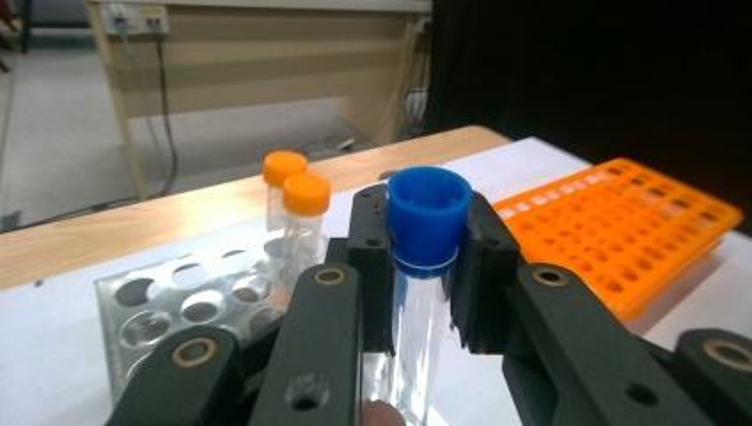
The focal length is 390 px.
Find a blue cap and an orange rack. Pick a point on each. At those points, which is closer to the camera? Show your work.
Blue cap: pixel (430, 190), depth ≈ 10.8 cm
Orange rack: pixel (618, 222), depth ≈ 32.2 cm
Comparison: 10.8 < 32.2
Closer to the camera: blue cap
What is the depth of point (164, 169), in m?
1.517
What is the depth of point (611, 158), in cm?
107.4
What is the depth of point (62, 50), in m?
3.007
